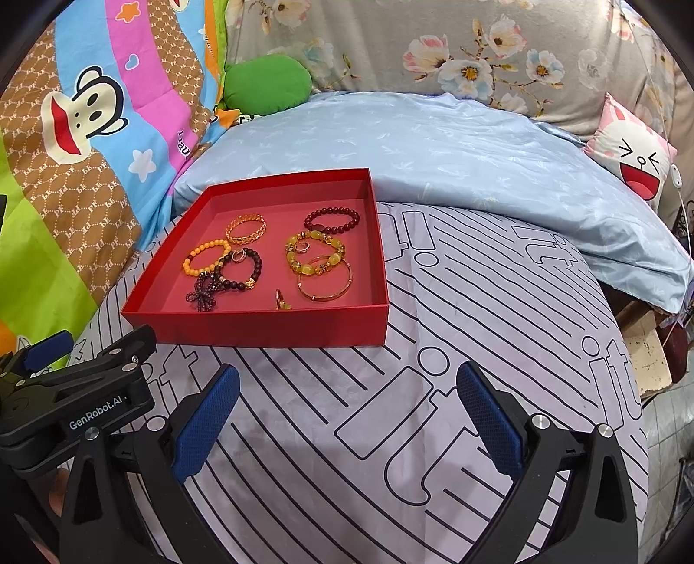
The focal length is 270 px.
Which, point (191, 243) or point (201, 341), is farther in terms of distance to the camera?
point (191, 243)

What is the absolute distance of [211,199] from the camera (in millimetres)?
350

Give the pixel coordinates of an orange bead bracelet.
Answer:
(206, 258)

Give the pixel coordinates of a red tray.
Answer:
(269, 332)

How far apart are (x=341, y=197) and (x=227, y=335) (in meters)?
0.248

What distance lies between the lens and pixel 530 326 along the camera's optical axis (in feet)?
0.678

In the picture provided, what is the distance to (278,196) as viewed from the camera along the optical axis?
35.7 centimetres

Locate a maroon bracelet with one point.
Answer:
(333, 220)

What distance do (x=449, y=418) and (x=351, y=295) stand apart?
135mm

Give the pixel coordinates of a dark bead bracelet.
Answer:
(241,269)

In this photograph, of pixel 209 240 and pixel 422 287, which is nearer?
pixel 422 287

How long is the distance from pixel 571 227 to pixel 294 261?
1.343 feet

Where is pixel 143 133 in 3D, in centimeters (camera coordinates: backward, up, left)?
(-31.3, 28.5, 36.7)

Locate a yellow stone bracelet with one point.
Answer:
(315, 254)

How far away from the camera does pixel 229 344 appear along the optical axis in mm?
209

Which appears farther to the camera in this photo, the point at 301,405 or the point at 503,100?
the point at 503,100

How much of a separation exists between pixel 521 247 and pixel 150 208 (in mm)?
566

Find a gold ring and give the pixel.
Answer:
(282, 302)

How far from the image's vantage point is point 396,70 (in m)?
0.756

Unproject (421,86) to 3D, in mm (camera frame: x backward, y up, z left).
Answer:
(-793, 797, -285)

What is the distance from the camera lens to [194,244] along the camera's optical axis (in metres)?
0.313

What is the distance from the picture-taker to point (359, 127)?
1.739 ft

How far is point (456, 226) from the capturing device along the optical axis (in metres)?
0.312
